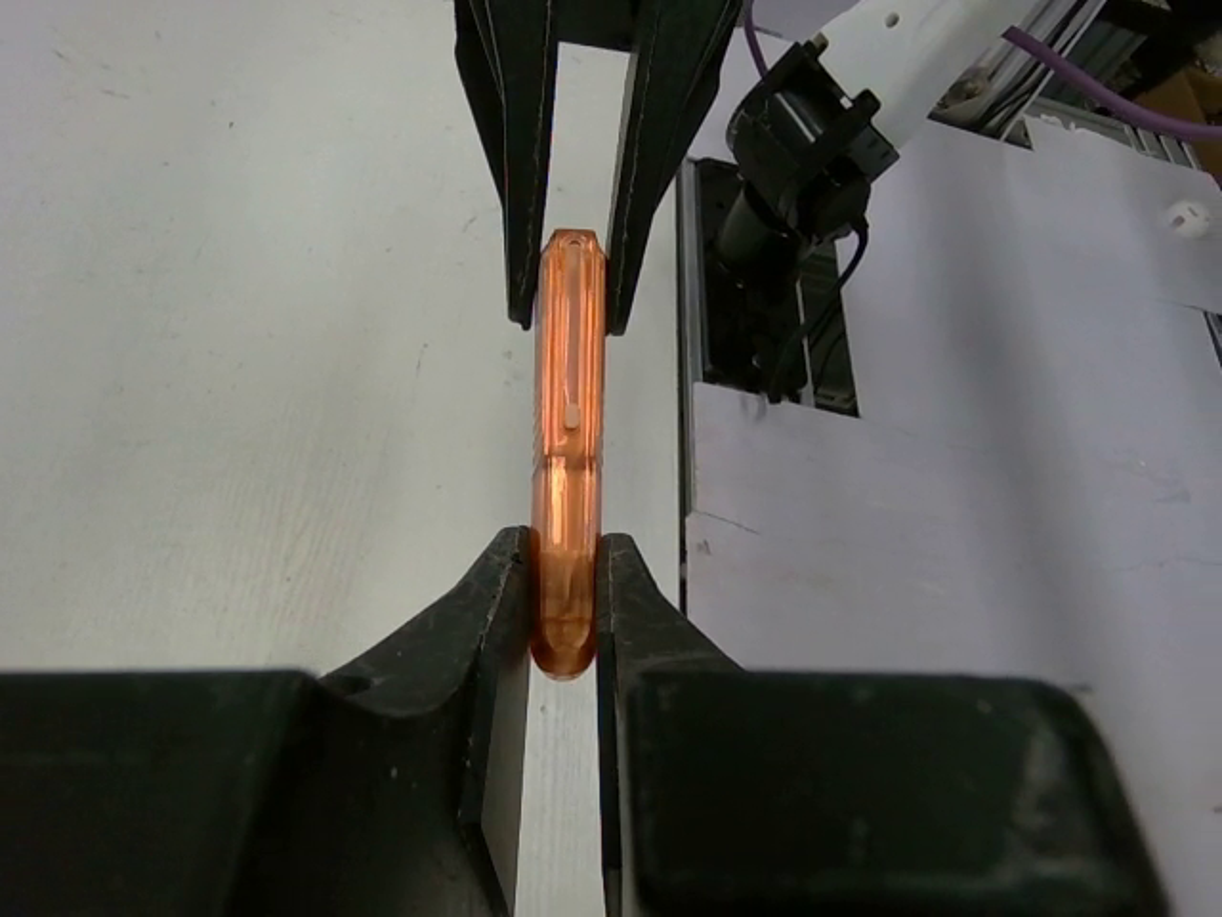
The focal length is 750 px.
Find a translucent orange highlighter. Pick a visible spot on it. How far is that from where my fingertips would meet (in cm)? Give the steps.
Where the fingertips would meet: at (569, 550), depth ≈ 14.9 cm
Translucent orange highlighter: at (569, 342), depth ≈ 13.9 cm
Ahead = object depth - fingertip depth = 13.9 - 14.9 = -1.0 cm
Right of the fingertips ≈ 0.0 cm
Down from the fingertips ≈ -3.9 cm
Total distance = √(ahead² + right² + down²) = √((-1.0)² + 0.0² + (-3.9)²) = 4.0 cm
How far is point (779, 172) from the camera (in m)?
0.413
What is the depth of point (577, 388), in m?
0.138
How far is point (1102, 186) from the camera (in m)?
0.721
